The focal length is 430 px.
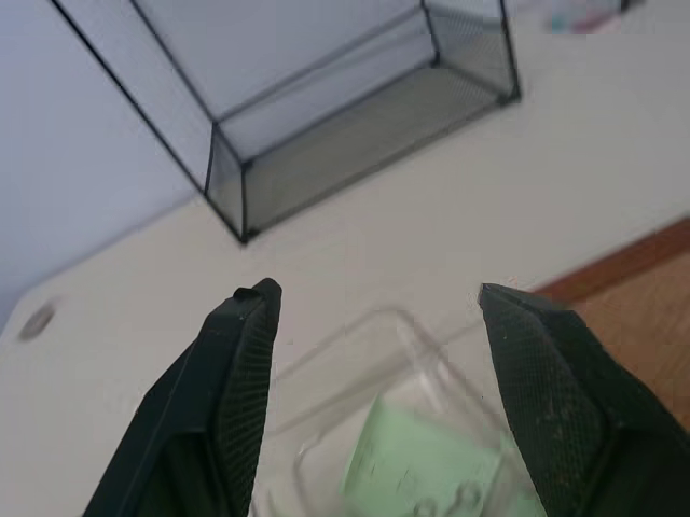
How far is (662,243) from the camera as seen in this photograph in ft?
0.729

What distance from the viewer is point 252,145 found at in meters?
0.527

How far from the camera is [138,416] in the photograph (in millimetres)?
63

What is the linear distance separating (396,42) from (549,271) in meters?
0.363

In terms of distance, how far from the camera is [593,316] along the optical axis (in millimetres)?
212

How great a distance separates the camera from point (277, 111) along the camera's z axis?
1.682ft

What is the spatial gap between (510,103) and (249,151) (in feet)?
1.004

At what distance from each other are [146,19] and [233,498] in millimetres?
491

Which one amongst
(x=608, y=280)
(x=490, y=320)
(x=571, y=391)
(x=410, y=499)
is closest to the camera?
(x=571, y=391)

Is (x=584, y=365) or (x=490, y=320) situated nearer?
(x=584, y=365)

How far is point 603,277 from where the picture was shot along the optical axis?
0.737ft

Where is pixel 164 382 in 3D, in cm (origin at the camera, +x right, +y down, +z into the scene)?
(-2.8, 1.9, 6.6)

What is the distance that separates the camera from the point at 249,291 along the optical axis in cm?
9.4

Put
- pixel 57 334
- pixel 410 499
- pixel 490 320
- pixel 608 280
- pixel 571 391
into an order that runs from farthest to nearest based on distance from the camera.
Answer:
pixel 57 334 → pixel 608 280 → pixel 410 499 → pixel 490 320 → pixel 571 391

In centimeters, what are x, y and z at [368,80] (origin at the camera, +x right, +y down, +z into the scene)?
(2.8, -22.1, 51.1)

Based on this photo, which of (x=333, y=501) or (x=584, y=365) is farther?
(x=333, y=501)

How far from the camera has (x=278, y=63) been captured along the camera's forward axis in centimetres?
48.0

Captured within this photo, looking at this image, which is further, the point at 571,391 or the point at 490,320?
the point at 490,320

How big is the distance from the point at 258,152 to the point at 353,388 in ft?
1.217

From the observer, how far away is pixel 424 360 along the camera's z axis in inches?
9.44

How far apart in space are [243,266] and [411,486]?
264mm

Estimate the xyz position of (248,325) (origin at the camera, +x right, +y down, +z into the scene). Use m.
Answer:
(-0.017, 0.012, 0.076)

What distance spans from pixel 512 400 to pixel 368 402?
16.3 cm
